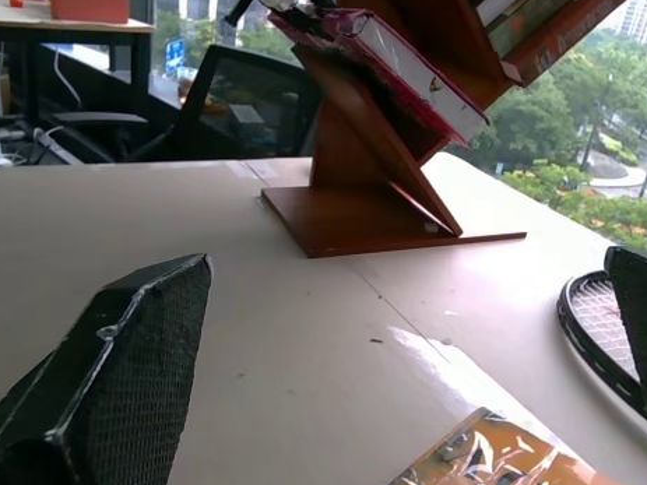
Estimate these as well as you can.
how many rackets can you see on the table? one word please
one
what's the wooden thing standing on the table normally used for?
holding books
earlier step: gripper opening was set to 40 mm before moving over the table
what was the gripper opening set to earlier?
40 mm
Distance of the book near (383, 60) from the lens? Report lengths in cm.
42.5 cm.
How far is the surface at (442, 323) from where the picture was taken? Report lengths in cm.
45.8 cm.
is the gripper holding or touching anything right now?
no, nothing
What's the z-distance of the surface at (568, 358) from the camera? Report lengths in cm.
43.0 cm.
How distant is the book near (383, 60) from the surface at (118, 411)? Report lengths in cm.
39.8 cm.
